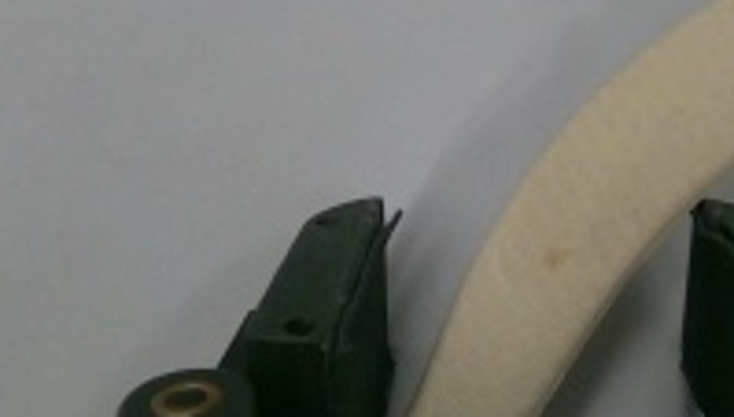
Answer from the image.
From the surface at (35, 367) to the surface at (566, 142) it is 8.0 cm.
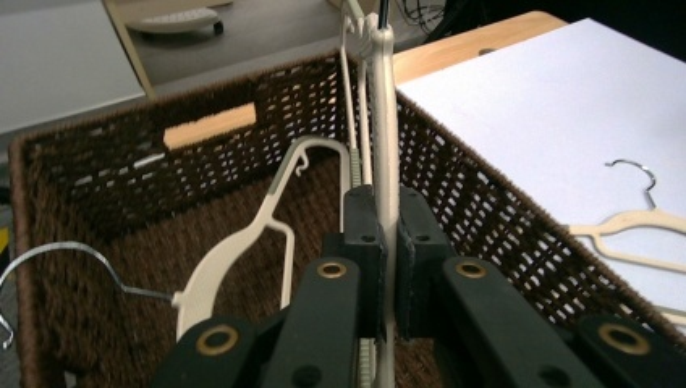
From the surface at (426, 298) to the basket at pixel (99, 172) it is 28.5 cm.
